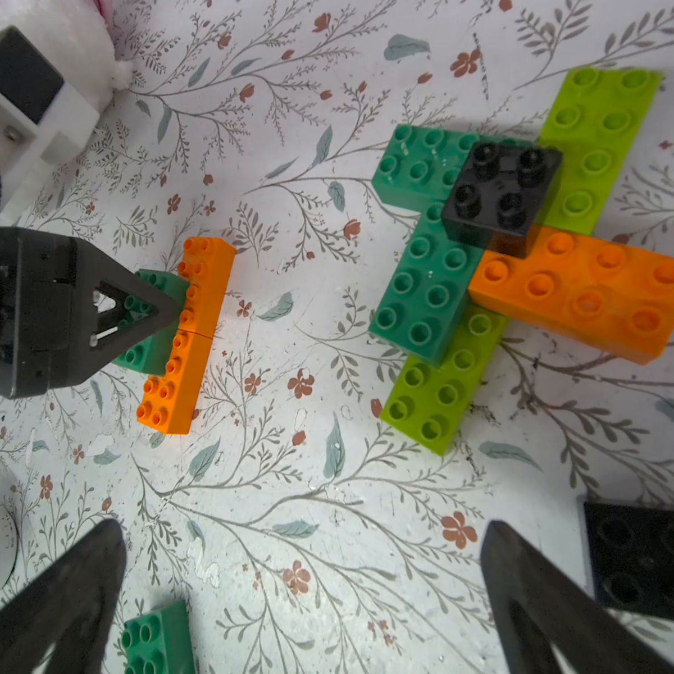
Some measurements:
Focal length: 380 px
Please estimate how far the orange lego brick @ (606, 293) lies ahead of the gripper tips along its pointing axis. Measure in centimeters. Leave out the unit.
6.2

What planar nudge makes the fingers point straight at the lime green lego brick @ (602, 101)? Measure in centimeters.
right 11.5; up 9.7

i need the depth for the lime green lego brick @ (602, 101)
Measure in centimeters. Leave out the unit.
14.7

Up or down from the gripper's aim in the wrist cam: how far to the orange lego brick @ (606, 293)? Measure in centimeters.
up 3.9

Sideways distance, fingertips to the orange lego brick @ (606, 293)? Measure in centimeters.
right 10.5

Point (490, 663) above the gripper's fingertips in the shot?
no

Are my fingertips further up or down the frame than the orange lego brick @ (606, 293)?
down

